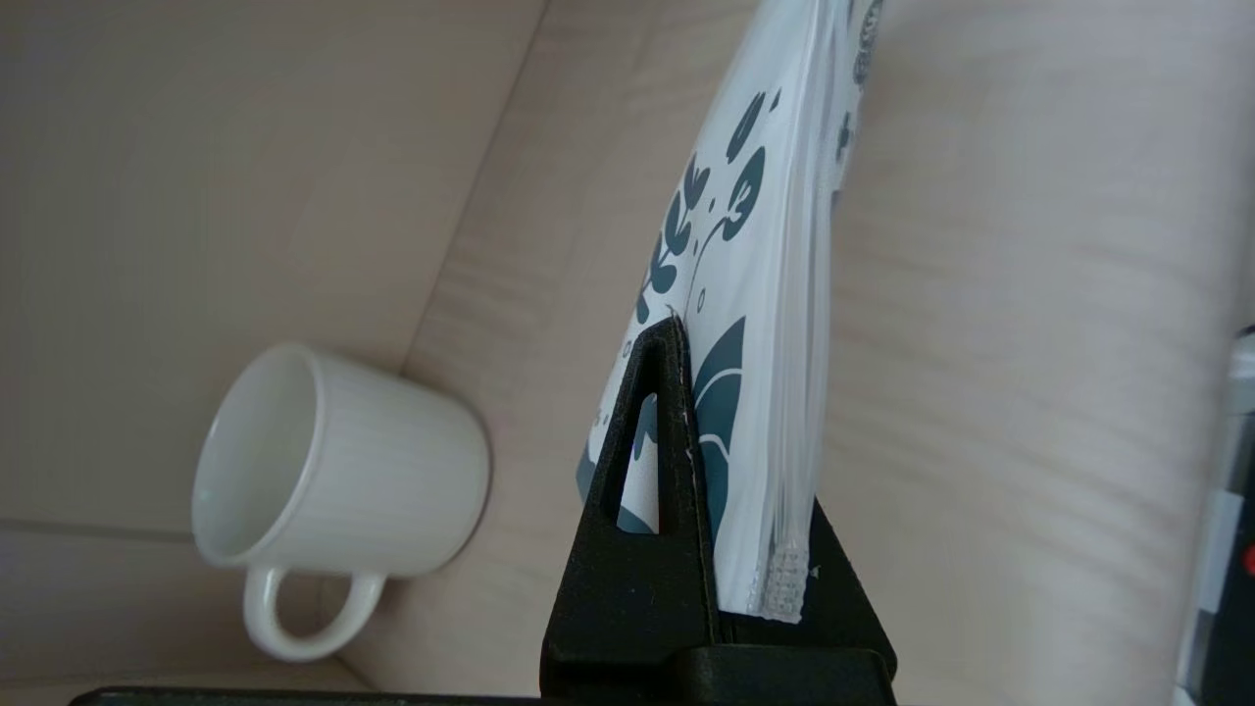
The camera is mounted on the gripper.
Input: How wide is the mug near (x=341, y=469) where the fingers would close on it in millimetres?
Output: 116
